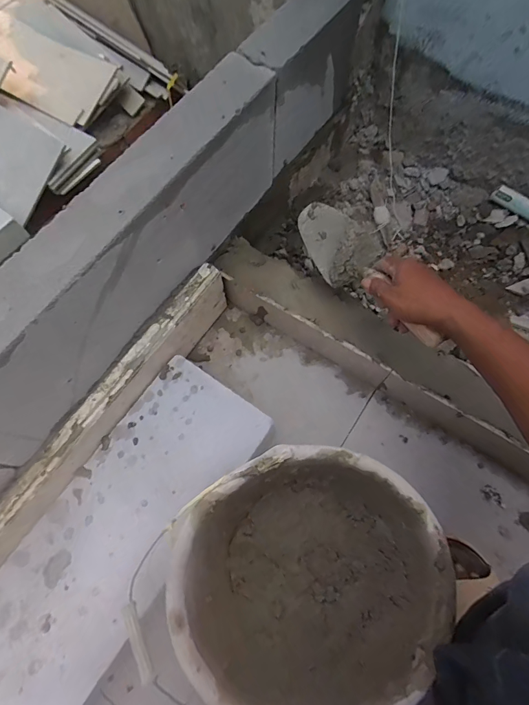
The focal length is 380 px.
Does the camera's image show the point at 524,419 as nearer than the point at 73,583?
Yes

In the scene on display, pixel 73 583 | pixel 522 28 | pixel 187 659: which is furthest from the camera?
pixel 522 28

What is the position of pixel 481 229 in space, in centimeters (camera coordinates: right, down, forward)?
(44.0, -25.0, 76.2)

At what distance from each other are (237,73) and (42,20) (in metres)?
1.197

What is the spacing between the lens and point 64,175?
3.229ft

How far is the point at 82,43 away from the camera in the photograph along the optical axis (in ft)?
3.751

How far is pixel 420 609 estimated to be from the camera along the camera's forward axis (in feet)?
1.311

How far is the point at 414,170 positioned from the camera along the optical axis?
0.823 m

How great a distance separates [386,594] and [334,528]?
0.099m

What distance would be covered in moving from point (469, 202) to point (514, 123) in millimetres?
161

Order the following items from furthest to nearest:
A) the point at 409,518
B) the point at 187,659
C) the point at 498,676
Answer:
the point at 409,518, the point at 187,659, the point at 498,676

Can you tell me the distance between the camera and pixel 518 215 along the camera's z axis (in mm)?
749

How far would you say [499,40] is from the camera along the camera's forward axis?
597mm

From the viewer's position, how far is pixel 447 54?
648mm

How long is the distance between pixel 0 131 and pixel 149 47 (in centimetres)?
52.0

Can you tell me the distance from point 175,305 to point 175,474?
249 mm

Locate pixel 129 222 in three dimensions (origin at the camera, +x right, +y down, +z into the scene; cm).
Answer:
(-15.0, -14.4, 41.8)

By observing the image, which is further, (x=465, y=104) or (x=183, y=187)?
(x=465, y=104)

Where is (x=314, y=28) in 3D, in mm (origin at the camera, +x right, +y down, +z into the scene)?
(68, -441, 512)

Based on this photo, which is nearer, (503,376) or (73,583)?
(503,376)

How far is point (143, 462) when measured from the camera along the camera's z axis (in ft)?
1.804

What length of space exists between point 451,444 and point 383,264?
324 mm

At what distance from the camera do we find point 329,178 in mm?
820
